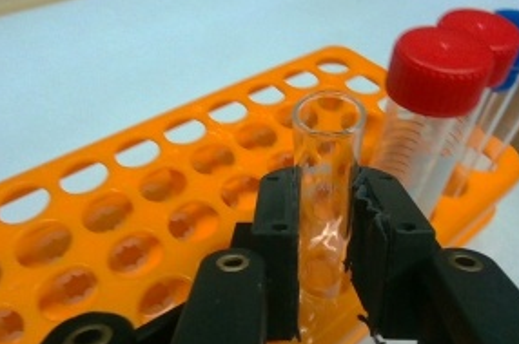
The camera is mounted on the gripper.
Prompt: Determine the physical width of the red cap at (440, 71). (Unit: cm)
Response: The red cap at (440, 71): about 2.0 cm.

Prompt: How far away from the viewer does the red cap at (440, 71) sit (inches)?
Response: The camera is 3.0 in from the red cap at (440, 71).

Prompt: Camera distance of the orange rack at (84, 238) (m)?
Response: I'd say 0.136 m.

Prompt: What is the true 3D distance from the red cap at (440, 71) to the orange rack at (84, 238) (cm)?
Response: Looks like 12.3 cm.

